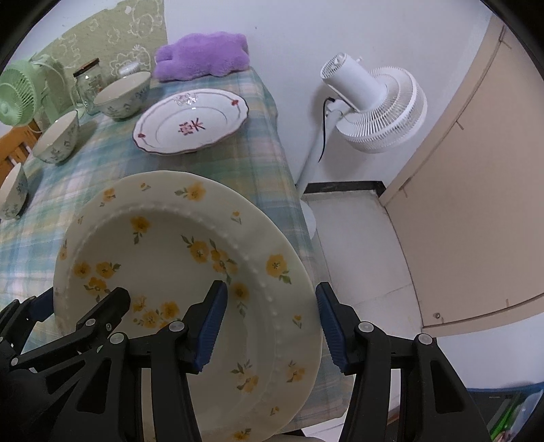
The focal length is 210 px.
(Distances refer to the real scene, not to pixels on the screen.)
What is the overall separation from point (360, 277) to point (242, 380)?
99.0 cm

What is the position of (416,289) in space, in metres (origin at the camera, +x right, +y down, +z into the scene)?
(0.829, 0.319, 0.946)

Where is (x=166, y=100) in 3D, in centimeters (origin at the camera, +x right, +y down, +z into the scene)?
(-18.0, -23.0, 27.7)

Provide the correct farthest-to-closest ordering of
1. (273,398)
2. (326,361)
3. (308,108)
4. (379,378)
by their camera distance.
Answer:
(308,108) > (326,361) > (273,398) > (379,378)

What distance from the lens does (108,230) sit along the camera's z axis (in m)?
0.109

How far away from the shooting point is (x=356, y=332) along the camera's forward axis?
72mm

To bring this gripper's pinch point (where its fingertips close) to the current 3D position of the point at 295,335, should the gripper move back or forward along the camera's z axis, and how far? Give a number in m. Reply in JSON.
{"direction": "back", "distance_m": 0.027}

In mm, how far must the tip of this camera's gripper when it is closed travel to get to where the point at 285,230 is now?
104

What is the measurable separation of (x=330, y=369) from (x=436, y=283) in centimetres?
101.6

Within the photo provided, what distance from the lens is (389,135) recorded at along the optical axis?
388 millimetres

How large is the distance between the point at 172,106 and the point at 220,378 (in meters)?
0.383

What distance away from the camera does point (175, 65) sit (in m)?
0.326

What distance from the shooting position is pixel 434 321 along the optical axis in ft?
2.586

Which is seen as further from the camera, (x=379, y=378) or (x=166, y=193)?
(x=166, y=193)

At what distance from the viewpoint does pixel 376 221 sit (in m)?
1.115

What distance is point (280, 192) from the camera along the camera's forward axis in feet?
0.804

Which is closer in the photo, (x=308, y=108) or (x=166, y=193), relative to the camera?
(x=166, y=193)

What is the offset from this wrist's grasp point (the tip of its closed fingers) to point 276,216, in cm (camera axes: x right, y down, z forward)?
(0.6, -5.5, 10.2)

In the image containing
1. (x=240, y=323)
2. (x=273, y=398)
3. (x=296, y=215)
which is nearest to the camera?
(x=273, y=398)

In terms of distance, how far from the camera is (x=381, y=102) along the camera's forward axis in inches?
15.15

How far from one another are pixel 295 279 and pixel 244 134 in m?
0.252

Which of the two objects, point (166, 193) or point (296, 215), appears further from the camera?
point (296, 215)

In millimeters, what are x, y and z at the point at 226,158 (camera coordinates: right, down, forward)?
(-58, -98, 262)

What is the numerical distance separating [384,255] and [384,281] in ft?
0.491

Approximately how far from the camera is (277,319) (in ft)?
0.343

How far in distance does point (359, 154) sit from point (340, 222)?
1.250ft

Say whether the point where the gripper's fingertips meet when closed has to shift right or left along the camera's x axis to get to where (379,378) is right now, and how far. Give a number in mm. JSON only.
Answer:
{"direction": "right", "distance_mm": 33}
